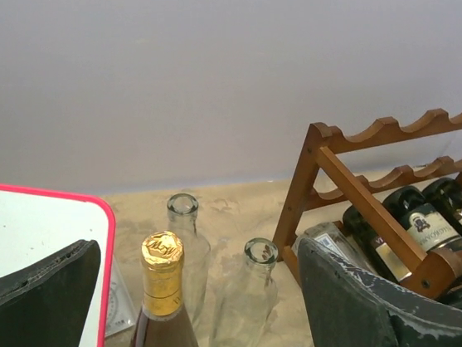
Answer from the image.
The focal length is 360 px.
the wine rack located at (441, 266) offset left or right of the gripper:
20.5 centimetres to the right.
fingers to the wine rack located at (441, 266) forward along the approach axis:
7.5 centimetres.
